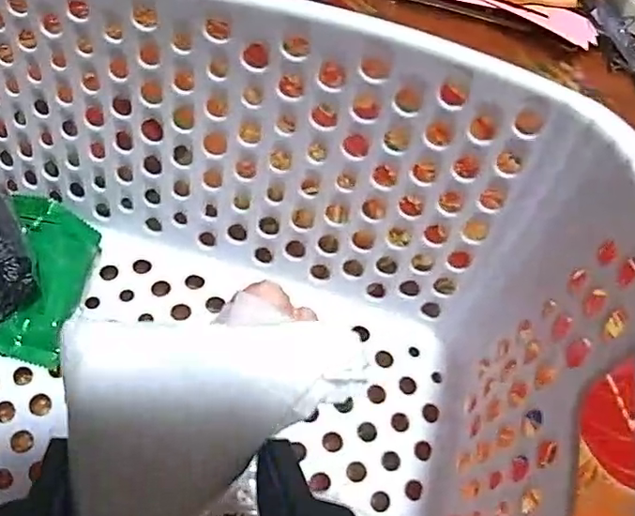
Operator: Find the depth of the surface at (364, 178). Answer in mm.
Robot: Depth: 189 mm.
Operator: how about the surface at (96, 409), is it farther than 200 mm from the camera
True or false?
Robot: false
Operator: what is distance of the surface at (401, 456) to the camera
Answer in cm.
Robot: It's roughly 19.9 cm from the lens.
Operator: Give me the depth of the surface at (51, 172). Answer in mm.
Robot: The depth is 218 mm.
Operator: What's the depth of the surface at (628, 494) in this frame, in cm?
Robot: Approximately 21.6 cm.
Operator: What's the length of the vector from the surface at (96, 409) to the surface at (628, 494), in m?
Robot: Looks like 0.228 m.
